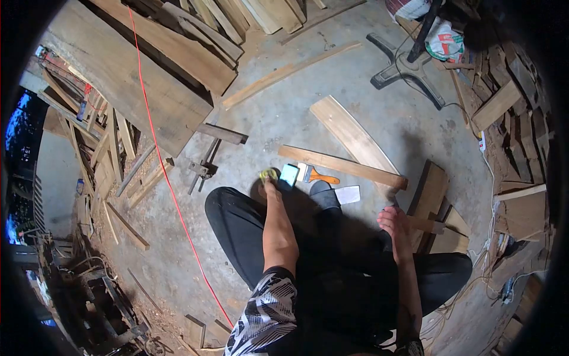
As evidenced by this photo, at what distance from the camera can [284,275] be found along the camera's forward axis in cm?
29.7

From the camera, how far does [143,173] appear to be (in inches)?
36.14

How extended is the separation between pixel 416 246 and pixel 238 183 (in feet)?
2.833

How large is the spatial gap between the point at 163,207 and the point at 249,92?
0.789 meters

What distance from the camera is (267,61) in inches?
33.89

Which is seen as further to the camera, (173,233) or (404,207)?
(173,233)

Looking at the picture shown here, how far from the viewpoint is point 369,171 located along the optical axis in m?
0.698

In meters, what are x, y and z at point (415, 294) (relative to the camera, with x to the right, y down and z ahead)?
(0.310, 0.265, 0.280)

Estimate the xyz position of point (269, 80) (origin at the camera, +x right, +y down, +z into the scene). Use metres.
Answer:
(-0.068, -0.529, 0.847)

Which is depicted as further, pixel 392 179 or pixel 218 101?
pixel 218 101

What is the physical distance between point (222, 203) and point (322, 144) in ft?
1.620

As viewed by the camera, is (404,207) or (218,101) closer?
(404,207)

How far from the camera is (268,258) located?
361 mm

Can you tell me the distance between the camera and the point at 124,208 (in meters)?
0.937

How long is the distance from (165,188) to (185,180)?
163mm

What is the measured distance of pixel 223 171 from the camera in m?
0.824

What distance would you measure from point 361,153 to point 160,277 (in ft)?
4.312

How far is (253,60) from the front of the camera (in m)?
0.879

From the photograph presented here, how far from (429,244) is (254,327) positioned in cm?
81.2

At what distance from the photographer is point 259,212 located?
520 mm

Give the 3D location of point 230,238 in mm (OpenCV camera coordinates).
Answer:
(-136, 150, 450)
